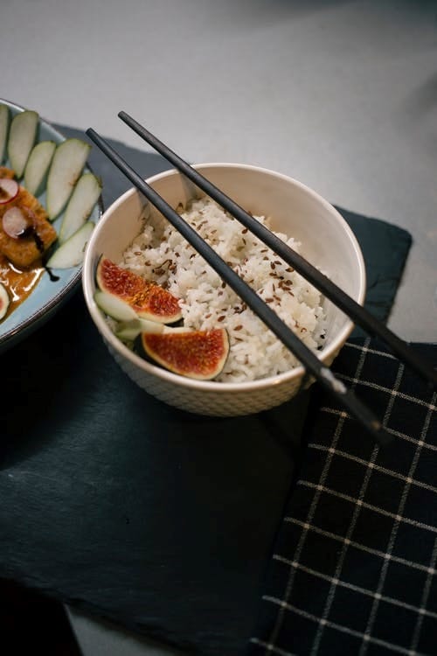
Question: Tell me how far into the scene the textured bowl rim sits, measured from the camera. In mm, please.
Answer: 413 mm.

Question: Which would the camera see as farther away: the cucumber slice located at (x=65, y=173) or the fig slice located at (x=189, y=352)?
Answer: The cucumber slice.

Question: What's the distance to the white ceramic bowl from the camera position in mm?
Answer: 494 mm.

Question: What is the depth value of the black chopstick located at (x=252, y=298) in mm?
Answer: 419 mm.

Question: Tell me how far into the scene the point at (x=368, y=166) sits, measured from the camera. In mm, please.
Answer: 644 mm.

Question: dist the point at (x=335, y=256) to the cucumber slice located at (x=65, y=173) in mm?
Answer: 173 mm.

